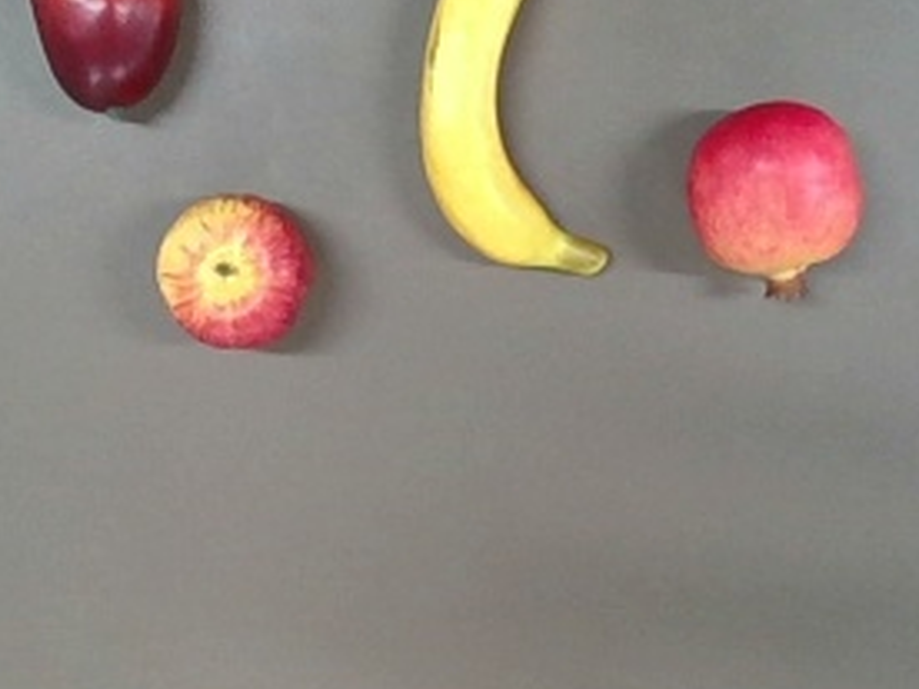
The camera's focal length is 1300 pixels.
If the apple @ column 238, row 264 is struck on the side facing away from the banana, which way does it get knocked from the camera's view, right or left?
right
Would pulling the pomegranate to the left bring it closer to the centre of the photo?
yes
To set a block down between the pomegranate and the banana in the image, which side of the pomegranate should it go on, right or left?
left
